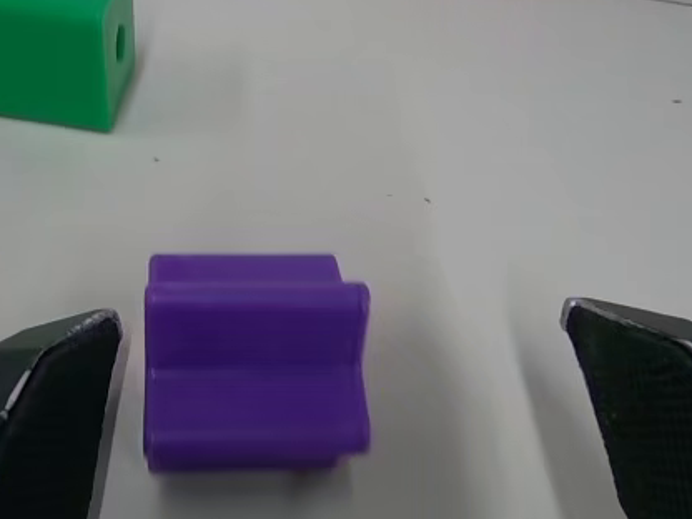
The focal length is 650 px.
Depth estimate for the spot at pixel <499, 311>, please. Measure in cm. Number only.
13.0

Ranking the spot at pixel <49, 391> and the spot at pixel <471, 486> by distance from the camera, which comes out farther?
spot at pixel <471, 486>

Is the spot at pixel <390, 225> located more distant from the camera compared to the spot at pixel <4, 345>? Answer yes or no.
yes

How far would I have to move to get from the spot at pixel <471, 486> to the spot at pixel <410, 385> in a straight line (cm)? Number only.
1.9

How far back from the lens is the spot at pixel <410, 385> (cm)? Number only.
11.3

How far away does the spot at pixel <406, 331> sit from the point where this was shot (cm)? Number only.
12.1

